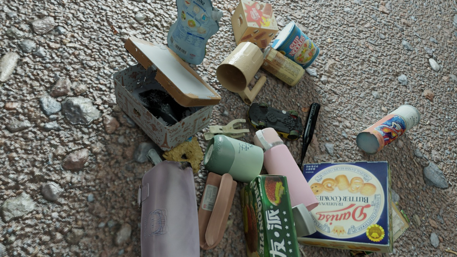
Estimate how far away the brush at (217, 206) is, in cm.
63.1
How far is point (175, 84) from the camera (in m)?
0.56
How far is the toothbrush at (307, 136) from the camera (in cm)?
82.7
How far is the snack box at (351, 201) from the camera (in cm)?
69.6
